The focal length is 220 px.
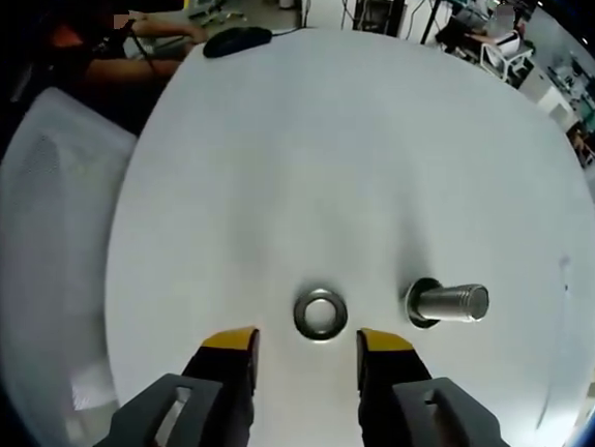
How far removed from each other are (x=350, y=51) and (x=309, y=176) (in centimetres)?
24.2

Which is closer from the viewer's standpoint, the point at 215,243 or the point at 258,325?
the point at 258,325

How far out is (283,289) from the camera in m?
0.142

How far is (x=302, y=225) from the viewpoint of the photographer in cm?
15.6

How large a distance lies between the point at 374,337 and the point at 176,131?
0.250 metres

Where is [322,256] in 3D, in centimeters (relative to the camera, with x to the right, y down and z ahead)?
(1.7, 2.2, 14.8)

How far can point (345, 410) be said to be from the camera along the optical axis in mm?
110

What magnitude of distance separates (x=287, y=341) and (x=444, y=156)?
216mm

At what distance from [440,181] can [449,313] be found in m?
0.126

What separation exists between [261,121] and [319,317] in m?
0.176

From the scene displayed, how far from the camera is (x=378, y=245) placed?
149 millimetres

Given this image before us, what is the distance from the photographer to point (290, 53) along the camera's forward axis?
0.794 feet

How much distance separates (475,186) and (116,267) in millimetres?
356

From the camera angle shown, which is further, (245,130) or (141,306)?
(245,130)

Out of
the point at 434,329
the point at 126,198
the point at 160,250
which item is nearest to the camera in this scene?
the point at 434,329

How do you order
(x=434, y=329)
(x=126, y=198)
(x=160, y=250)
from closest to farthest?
(x=434, y=329) < (x=160, y=250) < (x=126, y=198)

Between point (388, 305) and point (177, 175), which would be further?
point (177, 175)

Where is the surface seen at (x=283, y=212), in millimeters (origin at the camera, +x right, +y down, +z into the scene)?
(-10, -8, 160)

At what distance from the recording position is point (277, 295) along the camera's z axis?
141mm

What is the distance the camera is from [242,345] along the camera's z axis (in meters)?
0.083

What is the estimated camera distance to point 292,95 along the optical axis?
0.205 meters

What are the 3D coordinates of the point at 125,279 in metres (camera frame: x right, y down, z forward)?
(-0.153, 0.047, 0.147)

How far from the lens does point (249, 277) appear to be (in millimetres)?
145
